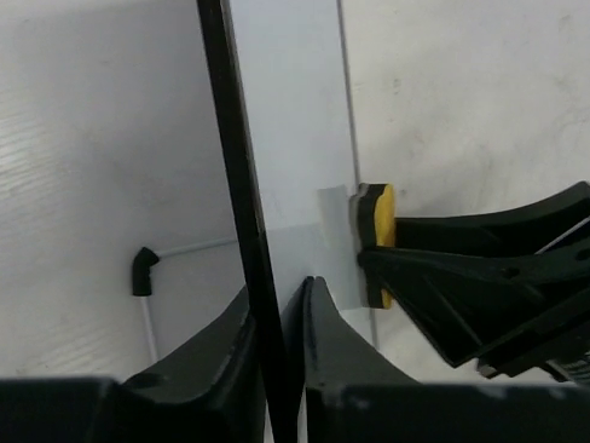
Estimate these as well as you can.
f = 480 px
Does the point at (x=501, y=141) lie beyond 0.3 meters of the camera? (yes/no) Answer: yes
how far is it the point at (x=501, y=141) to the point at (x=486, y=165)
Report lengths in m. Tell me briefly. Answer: From the point at (x=501, y=141) to the point at (x=486, y=165) it is 0.031 meters.
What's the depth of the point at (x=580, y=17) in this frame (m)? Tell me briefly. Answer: The point at (x=580, y=17) lies at roughly 0.494 meters from the camera.
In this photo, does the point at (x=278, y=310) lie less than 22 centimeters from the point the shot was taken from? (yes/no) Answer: yes
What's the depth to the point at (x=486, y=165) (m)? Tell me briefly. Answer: Relative to the camera, the point at (x=486, y=165) sits at a depth of 0.414 meters.
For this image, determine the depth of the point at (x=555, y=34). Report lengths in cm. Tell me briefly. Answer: Along the camera's viewing axis, the point at (x=555, y=34) is 47.0 centimeters out.
